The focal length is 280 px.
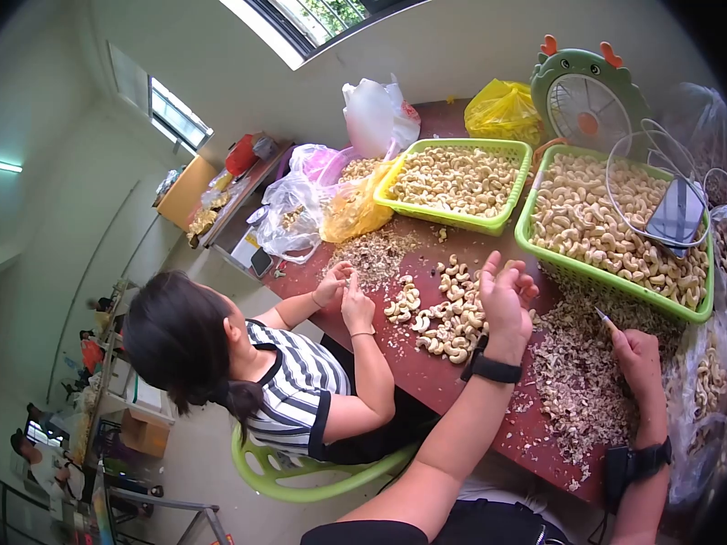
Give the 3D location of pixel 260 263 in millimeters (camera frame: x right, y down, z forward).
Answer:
(-374, -34, 975)

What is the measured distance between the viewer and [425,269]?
1.791 ft

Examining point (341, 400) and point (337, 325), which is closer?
point (341, 400)

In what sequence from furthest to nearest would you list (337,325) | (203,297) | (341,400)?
1. (337,325)
2. (341,400)
3. (203,297)

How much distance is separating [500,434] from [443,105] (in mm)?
1016

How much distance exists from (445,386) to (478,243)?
0.28 metres

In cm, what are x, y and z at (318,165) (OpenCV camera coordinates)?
(-15.8, -38.4, 94.4)

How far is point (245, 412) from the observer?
35.4cm

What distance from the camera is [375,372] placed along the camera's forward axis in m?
0.44

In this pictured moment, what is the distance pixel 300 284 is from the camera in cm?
75.1

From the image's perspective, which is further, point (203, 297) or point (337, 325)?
point (337, 325)

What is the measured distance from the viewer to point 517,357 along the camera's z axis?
0.28 m

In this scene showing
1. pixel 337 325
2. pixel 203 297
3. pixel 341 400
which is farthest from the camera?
pixel 337 325

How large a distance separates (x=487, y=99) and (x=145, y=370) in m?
0.91

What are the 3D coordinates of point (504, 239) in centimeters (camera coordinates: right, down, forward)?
(27.2, -6.5, 49.0)

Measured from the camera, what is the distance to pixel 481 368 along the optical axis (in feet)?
0.98

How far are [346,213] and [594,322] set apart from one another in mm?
612

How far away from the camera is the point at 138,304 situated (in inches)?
11.33

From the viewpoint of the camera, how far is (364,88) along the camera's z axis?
2.539 ft

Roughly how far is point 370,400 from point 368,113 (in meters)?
0.82

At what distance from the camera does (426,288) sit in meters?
0.52

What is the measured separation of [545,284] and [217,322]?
19.97 inches
